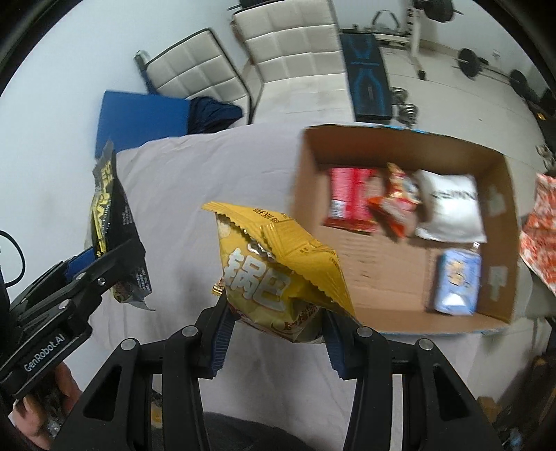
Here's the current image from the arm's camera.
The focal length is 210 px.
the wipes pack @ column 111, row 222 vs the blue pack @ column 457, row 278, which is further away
The blue pack.
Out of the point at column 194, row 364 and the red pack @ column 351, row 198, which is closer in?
The point at column 194, row 364.
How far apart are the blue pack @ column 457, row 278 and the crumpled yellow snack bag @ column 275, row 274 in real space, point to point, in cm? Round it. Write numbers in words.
Thirty-two centimetres.
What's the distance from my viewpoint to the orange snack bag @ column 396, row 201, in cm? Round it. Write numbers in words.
Twenty-seven centimetres.
